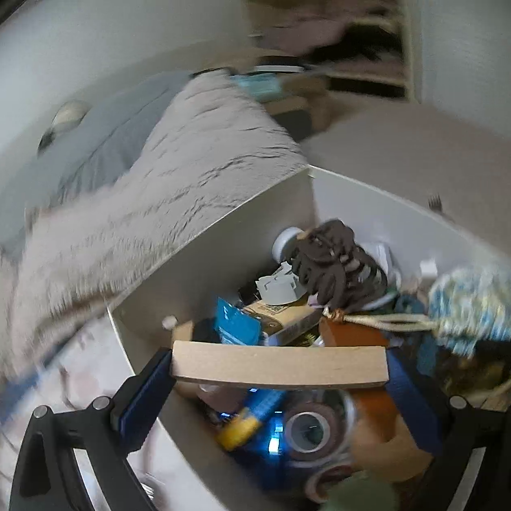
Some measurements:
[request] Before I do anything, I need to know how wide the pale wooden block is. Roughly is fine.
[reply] 2 centimeters
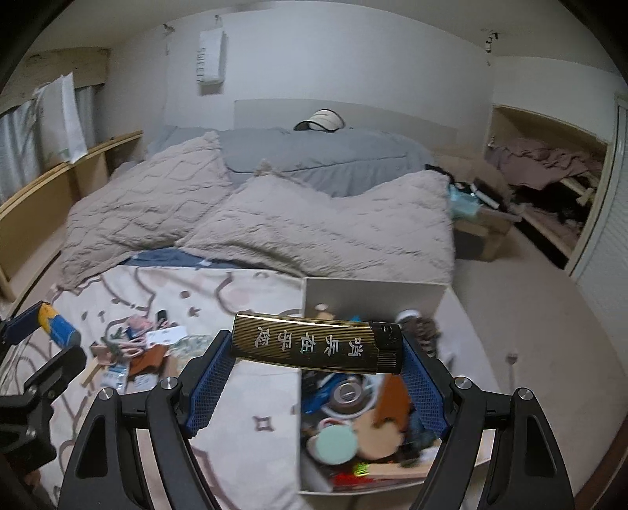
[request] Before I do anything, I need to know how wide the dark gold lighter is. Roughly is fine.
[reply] 2 centimeters
